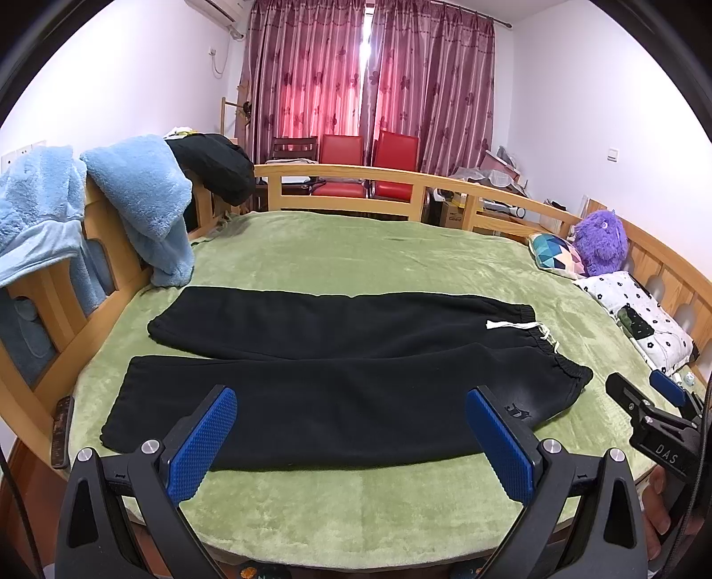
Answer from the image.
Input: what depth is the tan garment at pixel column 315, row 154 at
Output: I can't find the tan garment in this picture.
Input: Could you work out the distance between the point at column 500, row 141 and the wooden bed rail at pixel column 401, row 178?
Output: About 195 centimetres apart.
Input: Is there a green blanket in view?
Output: yes
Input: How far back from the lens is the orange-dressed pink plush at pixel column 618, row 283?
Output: I can't find the orange-dressed pink plush in this picture.
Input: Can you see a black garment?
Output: yes
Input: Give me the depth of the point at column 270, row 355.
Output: 49 centimetres, roughly.
